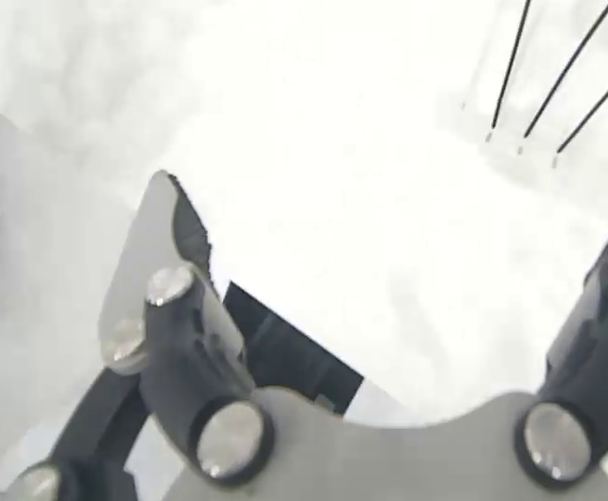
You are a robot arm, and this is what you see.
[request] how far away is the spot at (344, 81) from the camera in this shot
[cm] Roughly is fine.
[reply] around 26 centimetres
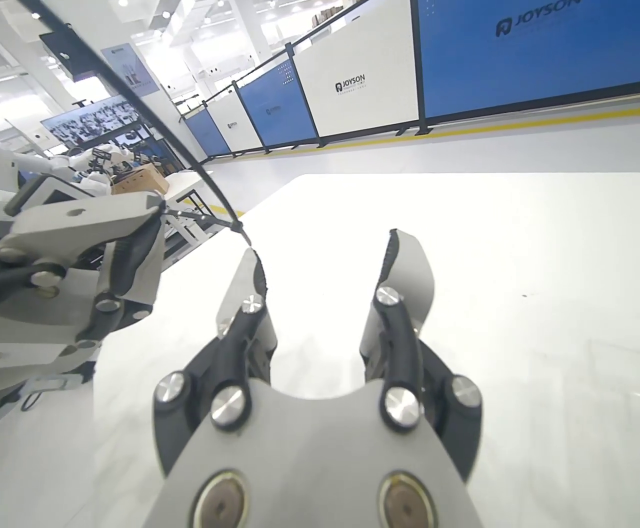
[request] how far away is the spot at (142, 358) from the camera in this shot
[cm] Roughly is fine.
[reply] around 31 centimetres
